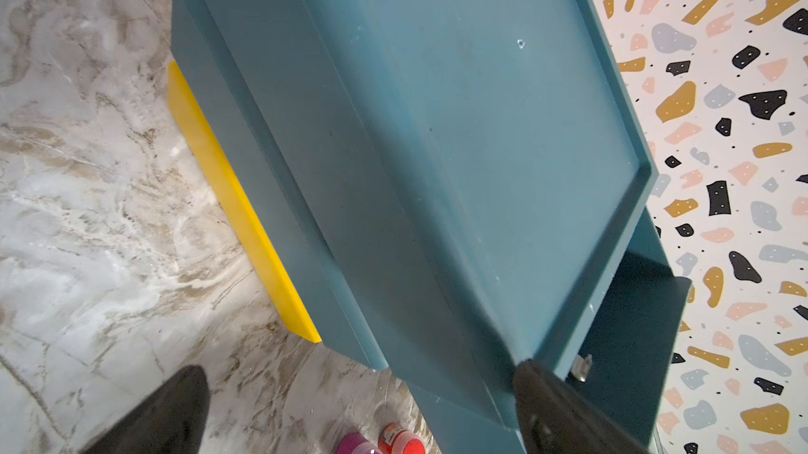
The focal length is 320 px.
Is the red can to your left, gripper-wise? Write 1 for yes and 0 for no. 0
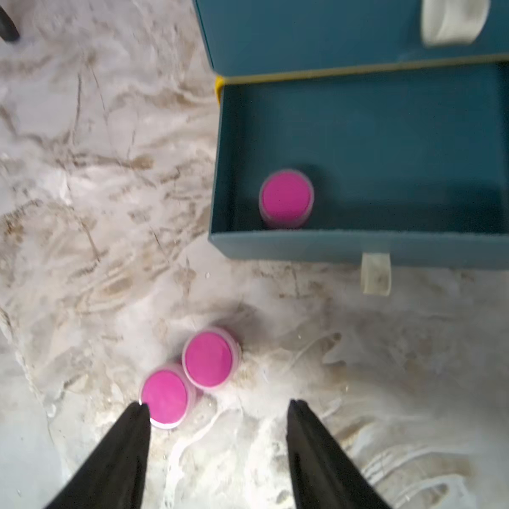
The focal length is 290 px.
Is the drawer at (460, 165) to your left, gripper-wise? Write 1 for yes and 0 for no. 0
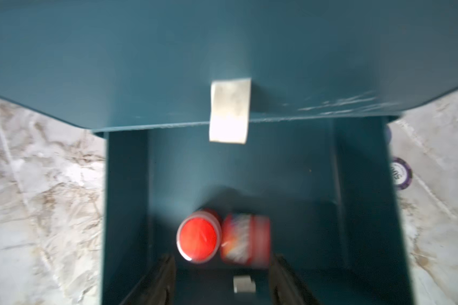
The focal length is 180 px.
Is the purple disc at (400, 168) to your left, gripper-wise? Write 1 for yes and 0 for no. 0
